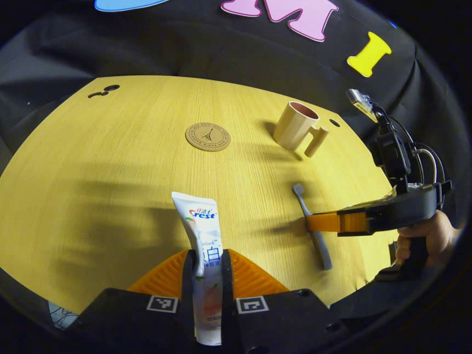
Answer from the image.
[request] After swapping the beige cup with the toothpaste, is the beige cup on the right or left side of the toothpaste, as seen by the camera?
[reply] left
[request] A gripper starting at the camera moves straight at a fixed speed. Which of the toothpaste or the beige cup takes more time to reach?
[reply] the beige cup
[request] Suppose the beige cup and the toothpaste swapped spots. In the image, which side of the toothpaste would the beige cup then be on: right or left?
[reply] left
[request] Assuming the toothpaste and the beige cup were identical in real size, which would cover more pixels, the toothpaste or the beige cup?
[reply] the toothpaste
[request] With y measured upward from the image's bottom edge, which of the beige cup or the toothpaste comes first when sorting by y ascending?
[reply] the toothpaste
